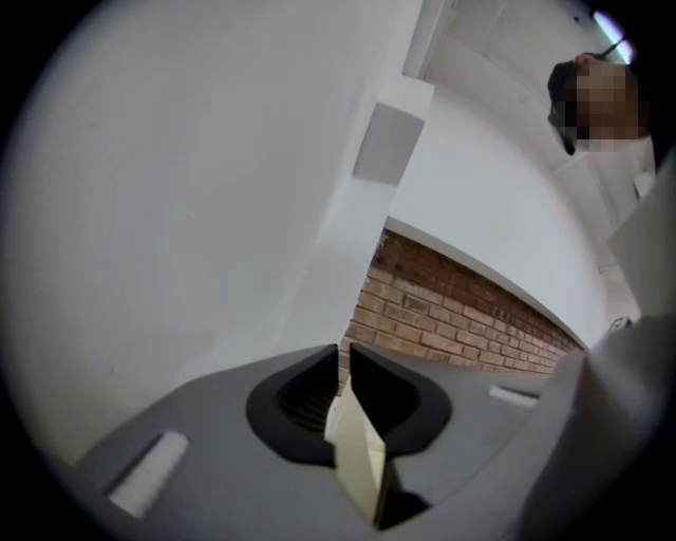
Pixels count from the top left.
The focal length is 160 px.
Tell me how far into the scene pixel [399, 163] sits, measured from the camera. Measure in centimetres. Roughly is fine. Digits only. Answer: 40
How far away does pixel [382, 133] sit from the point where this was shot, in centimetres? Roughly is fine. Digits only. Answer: 37
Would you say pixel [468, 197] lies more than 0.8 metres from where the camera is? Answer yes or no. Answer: No.
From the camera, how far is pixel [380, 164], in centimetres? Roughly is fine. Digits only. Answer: 42
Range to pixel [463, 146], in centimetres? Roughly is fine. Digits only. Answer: 57
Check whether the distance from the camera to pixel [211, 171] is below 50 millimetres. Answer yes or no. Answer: No.
